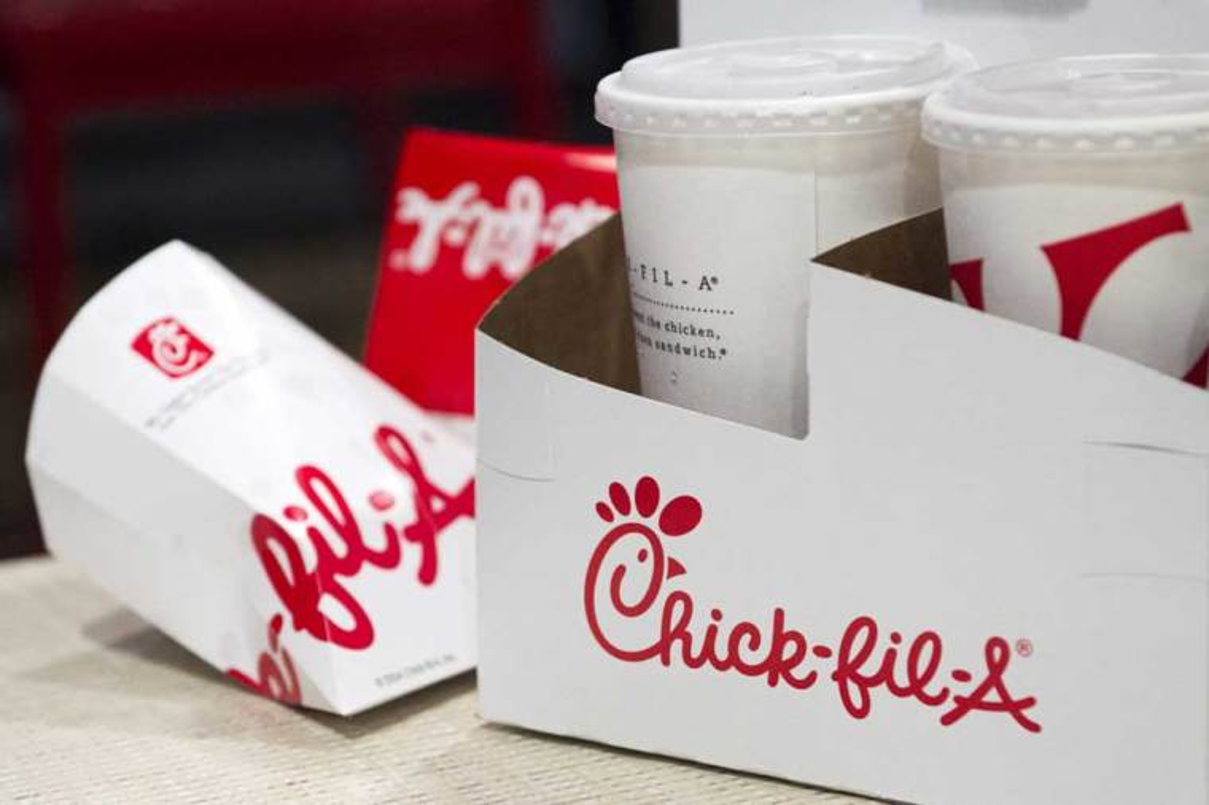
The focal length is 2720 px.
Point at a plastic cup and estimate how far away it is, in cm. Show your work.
Position in the image: (759, 199)
Opposite edges: (660, 400), (839, 37)
Size in pixels = sqrt((839 - 660)^2 + (400 - 37)^2) = 405 px
Actual size: about 10.2 cm
Depth = focal length * actual size / size in pixels = 2720 * 10.2 / 405 = 68.5 cm
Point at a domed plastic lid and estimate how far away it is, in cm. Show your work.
Position in the image: (778, 85)
Opposite edges: (597, 101), (972, 66)
Size in pixels = sqrt((972 - 597)^2 + (101 - 66)^2) = 377 px
Actual size: about 9.5 cm
Depth = focal length * actual size / size in pixels = 2720 * 9.5 / 377 = 68.5 cm
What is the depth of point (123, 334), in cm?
75.5
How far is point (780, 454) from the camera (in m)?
0.656
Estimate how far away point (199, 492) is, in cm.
73.5
